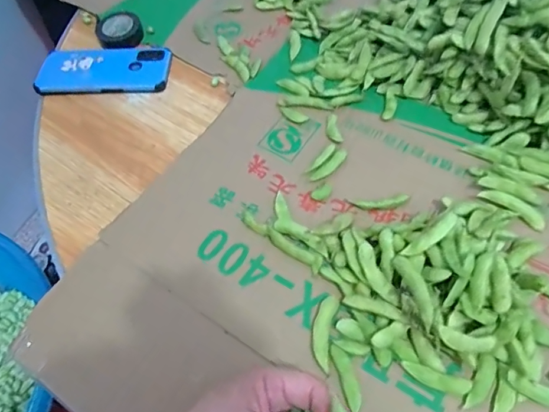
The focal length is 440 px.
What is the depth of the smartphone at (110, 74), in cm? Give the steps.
Opposite edges: (38, 72), (170, 68)
True span parallel to the image plane ≈ 16.9 cm
Span in pixels = sqrt((170 - 38)^2 + (72 - 68)^2) = 132 px
Distance from the camera = focal length * true span / span in pixels = 440 * 16.9 / 132 = 56.3 cm
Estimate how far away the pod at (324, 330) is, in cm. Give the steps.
Opposite edges: (334, 296), (323, 372)
True span parallel to the image plane ≈ 6.2 cm
Span in pixels = sqrt((334 - 323)^2 + (372 - 296)^2) = 77 px
Distance from the camera = focal length * true span / span in pixels = 440 * 6.2 / 77 = 35.4 cm
